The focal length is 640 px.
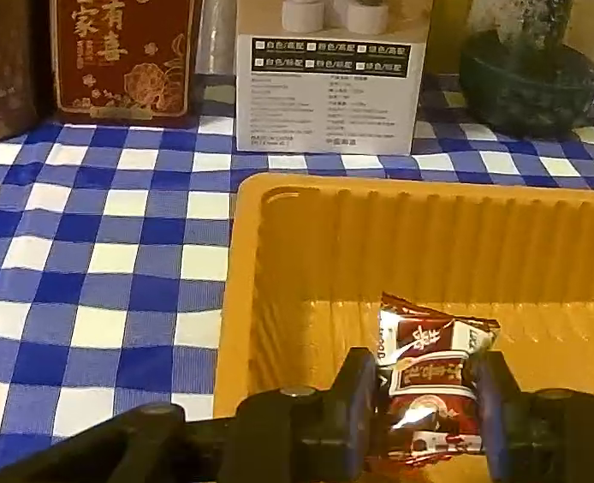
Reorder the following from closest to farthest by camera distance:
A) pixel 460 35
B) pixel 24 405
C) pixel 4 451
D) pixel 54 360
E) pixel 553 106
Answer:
pixel 4 451 < pixel 24 405 < pixel 54 360 < pixel 553 106 < pixel 460 35

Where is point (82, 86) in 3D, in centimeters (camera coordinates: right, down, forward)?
(-16.7, -11.4, 45.9)

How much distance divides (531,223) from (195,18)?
0.277m

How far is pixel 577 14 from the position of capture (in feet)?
1.423

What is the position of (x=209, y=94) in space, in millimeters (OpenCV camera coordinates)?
(-78, -124, 536)

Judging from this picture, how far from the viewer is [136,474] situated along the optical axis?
0.079 meters

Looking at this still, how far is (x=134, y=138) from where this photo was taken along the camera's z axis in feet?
1.549

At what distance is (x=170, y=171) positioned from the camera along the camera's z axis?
440 mm

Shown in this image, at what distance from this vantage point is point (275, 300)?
0.300 metres

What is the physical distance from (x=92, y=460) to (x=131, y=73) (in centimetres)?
41.2

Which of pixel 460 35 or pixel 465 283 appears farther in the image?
pixel 460 35

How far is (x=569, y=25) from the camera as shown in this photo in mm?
439

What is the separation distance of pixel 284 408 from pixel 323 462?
0.034 feet

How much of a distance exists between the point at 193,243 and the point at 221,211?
3.8 centimetres

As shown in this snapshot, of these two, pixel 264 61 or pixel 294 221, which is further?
pixel 264 61

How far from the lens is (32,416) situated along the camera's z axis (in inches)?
10.71

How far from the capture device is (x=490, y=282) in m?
0.344

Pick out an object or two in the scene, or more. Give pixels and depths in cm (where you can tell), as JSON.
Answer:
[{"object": "orange tray", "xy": [490, 229], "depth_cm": 33.1}, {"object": "glass jar", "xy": [537, 37]}, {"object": "red box", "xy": [126, 20], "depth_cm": 43.0}, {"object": "blue checked tablecloth", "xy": [2, 268], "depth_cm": 34.7}, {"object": "white carton", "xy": [337, 20], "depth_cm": 40.9}]
